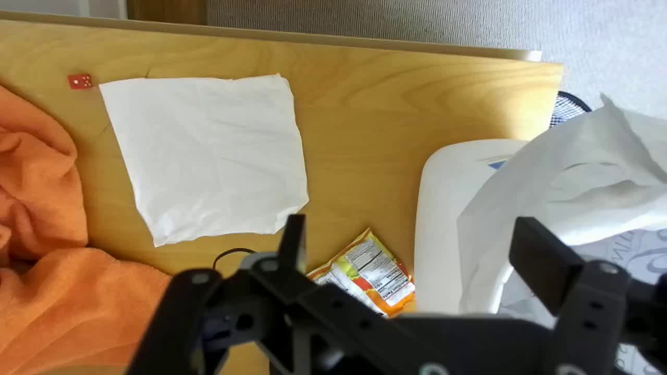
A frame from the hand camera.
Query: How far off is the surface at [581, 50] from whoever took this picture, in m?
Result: about 1.173 m
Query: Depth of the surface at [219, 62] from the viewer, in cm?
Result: about 42.0 cm
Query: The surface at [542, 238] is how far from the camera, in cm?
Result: about 13.6 cm
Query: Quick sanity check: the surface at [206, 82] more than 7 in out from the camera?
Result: yes
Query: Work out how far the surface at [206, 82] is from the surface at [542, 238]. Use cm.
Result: about 38.7 cm
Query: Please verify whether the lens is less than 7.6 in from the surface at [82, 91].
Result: no
